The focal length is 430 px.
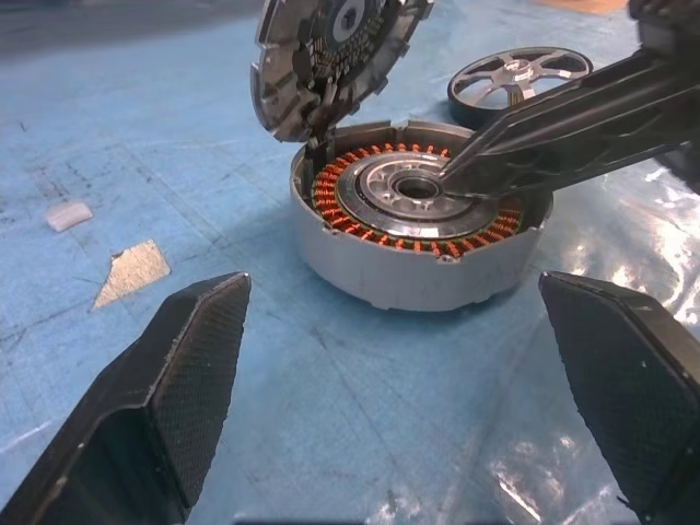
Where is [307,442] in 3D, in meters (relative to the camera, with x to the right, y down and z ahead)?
(-0.011, 0.048, 0.114)

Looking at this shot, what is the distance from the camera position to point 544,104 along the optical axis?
130 millimetres

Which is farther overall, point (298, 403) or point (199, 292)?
point (298, 403)

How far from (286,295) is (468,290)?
0.207 feet

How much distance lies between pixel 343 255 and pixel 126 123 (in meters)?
0.195

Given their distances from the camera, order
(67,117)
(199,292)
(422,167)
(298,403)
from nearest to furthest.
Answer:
1. (199,292)
2. (298,403)
3. (422,167)
4. (67,117)

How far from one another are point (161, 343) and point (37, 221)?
155 millimetres

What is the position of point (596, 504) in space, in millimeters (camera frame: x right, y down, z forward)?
(62, 60, 107)

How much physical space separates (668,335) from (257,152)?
0.205 metres

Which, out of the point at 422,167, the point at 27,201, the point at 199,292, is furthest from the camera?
the point at 27,201

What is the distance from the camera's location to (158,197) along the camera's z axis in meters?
0.198

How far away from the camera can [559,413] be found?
0.406 feet

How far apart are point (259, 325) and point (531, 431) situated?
0.088 metres

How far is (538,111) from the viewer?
0.130 m

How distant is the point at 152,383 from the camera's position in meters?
0.061

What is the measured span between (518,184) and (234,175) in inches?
5.33

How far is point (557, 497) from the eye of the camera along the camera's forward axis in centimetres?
10.7

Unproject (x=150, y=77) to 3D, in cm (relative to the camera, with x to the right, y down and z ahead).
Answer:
(-14.5, -13.6, 31.2)

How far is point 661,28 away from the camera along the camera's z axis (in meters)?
0.115

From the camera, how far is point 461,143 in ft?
0.606

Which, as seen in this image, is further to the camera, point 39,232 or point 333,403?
point 39,232

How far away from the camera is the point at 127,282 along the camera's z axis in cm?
15.7
